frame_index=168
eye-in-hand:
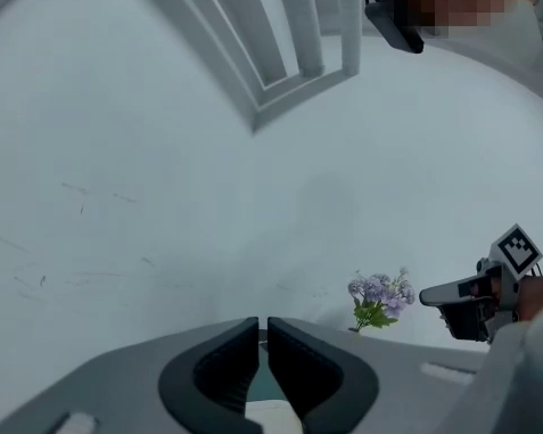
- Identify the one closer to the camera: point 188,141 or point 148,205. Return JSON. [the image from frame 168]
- {"estimate": "point 148,205"}
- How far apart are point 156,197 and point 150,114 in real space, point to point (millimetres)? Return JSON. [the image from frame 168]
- {"estimate_mm": 216}
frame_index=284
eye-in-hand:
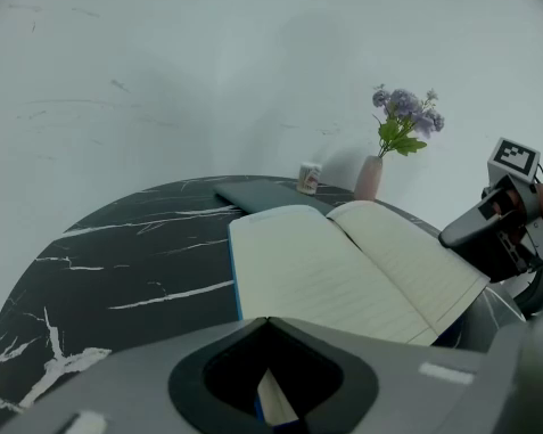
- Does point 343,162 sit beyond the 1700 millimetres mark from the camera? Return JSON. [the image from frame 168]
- {"estimate": false}
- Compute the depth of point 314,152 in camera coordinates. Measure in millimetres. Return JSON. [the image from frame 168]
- {"estimate_mm": 754}
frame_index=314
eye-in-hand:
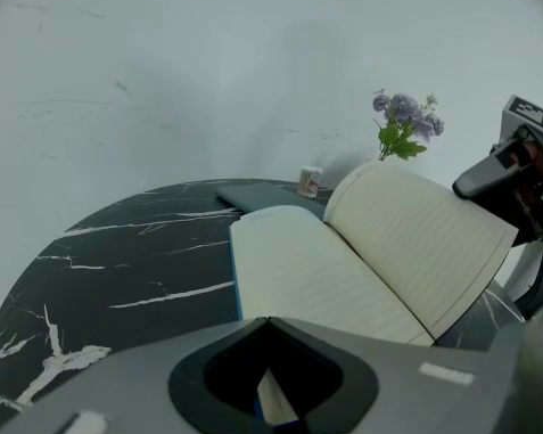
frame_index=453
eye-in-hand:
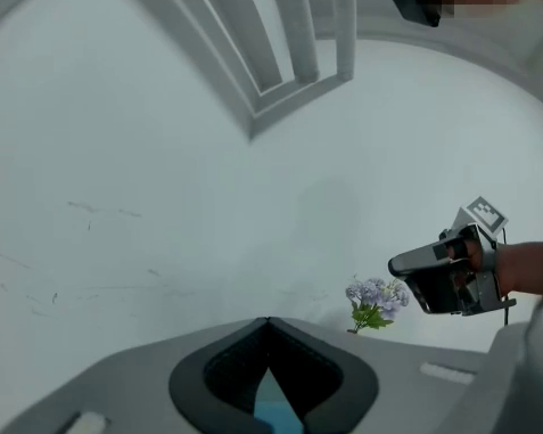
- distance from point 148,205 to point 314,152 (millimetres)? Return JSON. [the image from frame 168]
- {"estimate_mm": 680}
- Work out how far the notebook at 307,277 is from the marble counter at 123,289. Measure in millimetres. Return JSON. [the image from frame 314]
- {"estimate_mm": 169}
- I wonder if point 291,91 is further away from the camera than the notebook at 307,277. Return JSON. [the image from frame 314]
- {"estimate": true}
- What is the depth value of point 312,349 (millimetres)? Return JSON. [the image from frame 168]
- {"estimate_mm": 63}
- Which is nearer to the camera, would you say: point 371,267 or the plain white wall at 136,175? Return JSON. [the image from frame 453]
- {"estimate": "plain white wall at 136,175"}
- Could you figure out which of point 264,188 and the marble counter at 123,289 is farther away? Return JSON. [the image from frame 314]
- {"estimate": "point 264,188"}
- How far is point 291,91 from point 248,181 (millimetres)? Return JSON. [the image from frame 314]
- {"estimate_mm": 347}
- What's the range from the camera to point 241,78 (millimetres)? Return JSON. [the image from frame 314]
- {"estimate_mm": 543}
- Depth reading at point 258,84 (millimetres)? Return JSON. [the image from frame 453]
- {"estimate_mm": 960}
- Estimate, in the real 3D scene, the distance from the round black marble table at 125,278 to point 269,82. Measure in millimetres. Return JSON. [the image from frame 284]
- {"estimate_mm": 670}
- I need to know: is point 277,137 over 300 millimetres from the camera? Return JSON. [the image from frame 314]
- {"estimate": true}
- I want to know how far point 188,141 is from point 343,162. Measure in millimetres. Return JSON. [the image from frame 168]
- {"estimate_mm": 602}
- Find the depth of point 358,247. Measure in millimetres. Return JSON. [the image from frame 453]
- {"estimate_mm": 625}
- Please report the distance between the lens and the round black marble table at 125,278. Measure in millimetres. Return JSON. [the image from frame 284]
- {"estimate_mm": 130}
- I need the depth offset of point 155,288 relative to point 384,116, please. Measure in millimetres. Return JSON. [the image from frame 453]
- {"estimate_mm": -328}
